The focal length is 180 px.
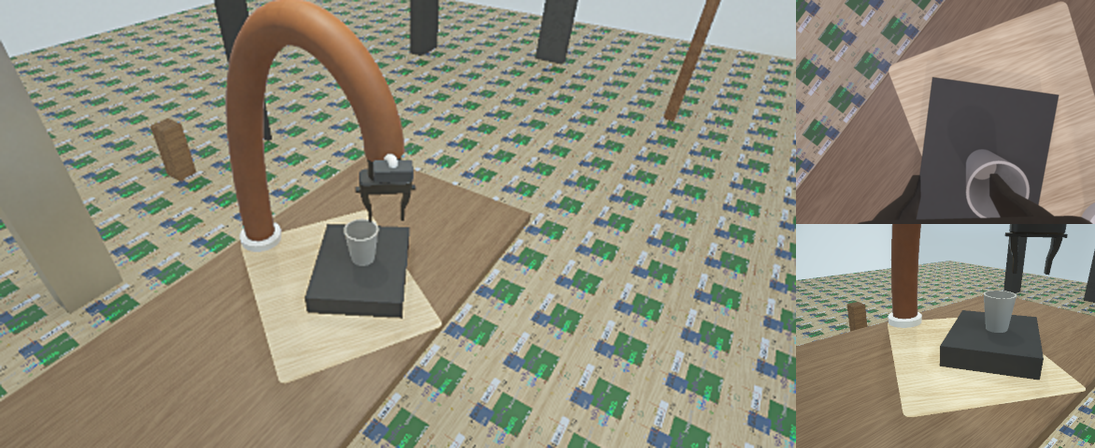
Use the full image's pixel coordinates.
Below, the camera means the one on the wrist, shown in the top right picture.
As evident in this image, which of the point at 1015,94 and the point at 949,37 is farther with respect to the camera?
the point at 949,37

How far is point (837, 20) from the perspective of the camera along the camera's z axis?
0.96 metres

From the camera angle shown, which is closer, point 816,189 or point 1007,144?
point 1007,144

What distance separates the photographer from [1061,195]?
1.042 feet

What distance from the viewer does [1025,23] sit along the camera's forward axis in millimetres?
292

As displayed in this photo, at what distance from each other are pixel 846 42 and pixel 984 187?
1.05 metres

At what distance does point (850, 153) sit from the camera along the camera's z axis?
30.4cm

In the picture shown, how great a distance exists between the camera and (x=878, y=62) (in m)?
0.98

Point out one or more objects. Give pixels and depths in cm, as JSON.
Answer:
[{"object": "box", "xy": [977, 128], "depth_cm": 26.0}, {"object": "cup", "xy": [982, 181], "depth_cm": 25.8}]

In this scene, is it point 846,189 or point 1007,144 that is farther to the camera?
point 846,189

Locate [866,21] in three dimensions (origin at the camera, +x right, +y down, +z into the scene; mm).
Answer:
(-421, -486, 961)

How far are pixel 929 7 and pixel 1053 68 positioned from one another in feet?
2.84

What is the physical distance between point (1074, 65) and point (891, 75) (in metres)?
0.30

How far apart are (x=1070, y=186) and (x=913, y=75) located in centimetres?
33.5

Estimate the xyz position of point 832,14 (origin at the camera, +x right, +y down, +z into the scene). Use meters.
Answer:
(-0.602, -0.518, 0.955)

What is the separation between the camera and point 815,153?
101.3 centimetres

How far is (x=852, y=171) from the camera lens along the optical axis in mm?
306

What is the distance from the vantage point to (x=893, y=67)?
29.3cm
